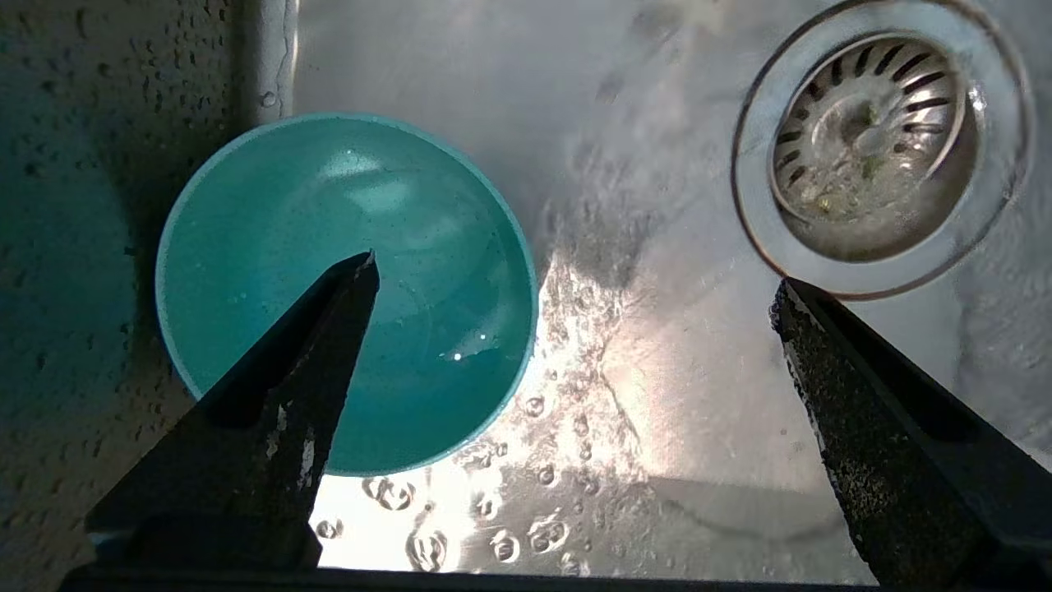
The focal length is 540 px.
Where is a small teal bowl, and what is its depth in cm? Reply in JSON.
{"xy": [330, 186], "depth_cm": 19.7}
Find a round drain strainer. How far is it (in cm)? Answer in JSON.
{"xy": [874, 113], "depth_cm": 21.5}
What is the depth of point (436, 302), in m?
0.210
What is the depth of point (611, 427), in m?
0.230
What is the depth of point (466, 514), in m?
0.231
